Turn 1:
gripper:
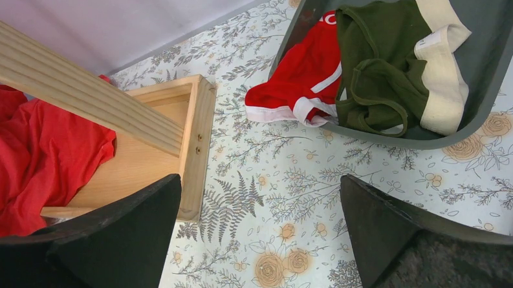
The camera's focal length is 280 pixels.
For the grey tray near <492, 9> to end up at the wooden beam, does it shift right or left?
Left
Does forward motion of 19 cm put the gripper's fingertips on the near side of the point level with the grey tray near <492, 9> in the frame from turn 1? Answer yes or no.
Yes
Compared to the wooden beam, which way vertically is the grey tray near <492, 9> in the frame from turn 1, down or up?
Up
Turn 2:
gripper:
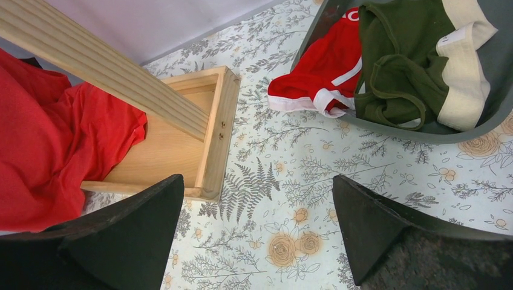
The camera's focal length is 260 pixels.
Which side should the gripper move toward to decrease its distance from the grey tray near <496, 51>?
Right
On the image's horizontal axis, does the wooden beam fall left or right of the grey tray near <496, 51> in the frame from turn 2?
Left
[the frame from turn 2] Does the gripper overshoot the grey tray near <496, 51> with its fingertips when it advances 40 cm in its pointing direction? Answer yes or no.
Yes
